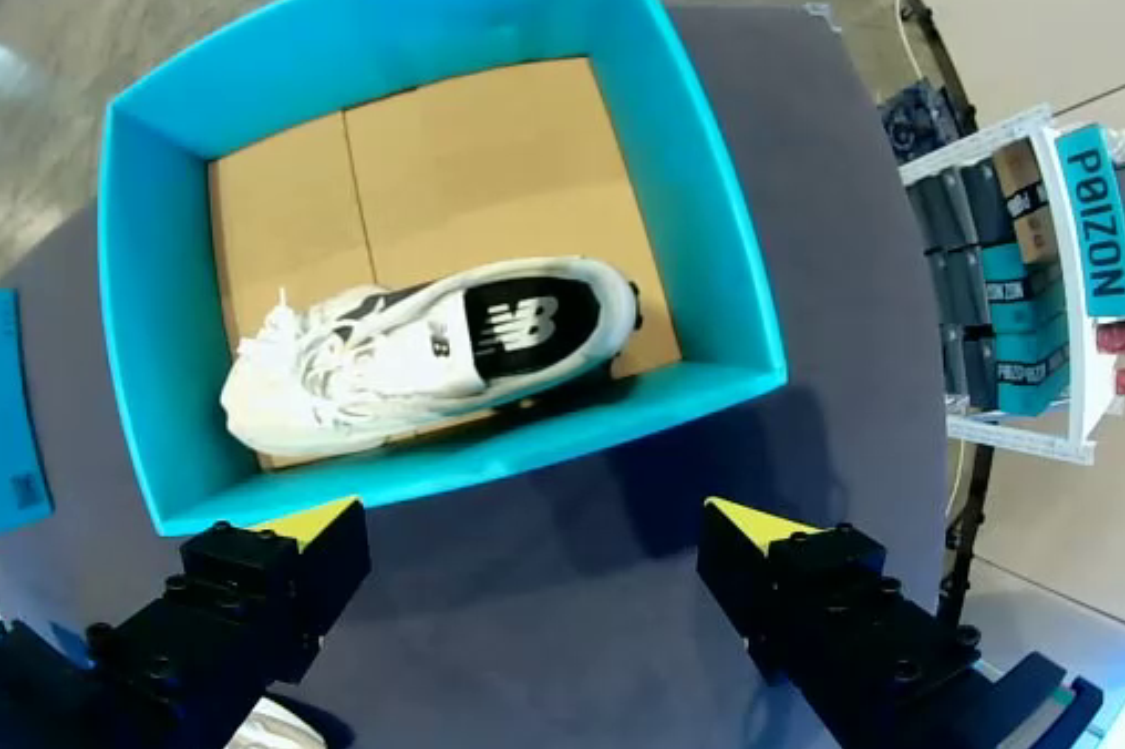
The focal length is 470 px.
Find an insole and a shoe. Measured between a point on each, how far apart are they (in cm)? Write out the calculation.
Insole: pixel (532, 322), depth ≈ 28.9 cm
Shoe: pixel (375, 366), depth ≈ 24.2 cm
Gap across the image ≈ 8.8 cm
Depth gap = 28.9 − 24.2 = 4.7 cm
Straight-line distance = √(gap across the image² + depth gap²) = √(8.8² + 4.7²) = 10.0 cm
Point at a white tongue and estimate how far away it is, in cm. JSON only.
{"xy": [424, 357], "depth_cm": 23.6}
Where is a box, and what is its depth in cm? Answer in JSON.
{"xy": [424, 18], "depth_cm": 26.0}
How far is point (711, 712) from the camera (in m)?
0.35
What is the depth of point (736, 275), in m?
0.23
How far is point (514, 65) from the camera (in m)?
0.34
